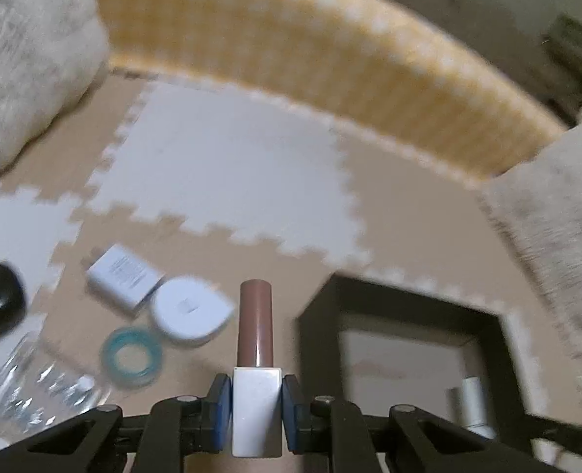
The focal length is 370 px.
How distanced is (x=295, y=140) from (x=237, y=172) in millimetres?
132

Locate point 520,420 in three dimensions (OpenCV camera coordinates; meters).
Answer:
(0.211, 0.150, 0.247)

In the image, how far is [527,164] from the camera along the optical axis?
0.585m

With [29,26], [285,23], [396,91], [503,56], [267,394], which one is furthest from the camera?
[503,56]

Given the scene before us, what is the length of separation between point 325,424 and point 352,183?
413 millimetres

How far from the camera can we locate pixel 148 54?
0.479 metres

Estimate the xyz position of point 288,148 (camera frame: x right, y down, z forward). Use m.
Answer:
(-0.002, -0.118, 0.479)

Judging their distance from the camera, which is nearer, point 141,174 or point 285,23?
point 141,174

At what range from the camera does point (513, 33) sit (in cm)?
144.0

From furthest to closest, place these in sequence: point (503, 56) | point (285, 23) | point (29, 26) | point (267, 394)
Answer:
point (503, 56) > point (285, 23) > point (29, 26) > point (267, 394)

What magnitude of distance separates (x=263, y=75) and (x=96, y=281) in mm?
410

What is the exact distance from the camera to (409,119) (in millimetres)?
563

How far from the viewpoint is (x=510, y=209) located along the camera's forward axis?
23.05 inches

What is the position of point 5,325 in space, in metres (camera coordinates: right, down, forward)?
(-0.192, 0.052, 0.185)

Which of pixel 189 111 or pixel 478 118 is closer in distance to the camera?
pixel 189 111

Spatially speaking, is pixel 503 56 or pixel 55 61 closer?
pixel 55 61

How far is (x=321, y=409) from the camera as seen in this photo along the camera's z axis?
0.101 m

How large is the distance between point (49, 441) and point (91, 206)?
27.5 centimetres

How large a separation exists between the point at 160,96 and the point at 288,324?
0.362 m

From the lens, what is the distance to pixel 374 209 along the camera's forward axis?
46.3cm

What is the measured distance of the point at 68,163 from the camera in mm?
320

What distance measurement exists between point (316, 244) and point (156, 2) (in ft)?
1.283

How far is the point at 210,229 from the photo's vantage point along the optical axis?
332 millimetres
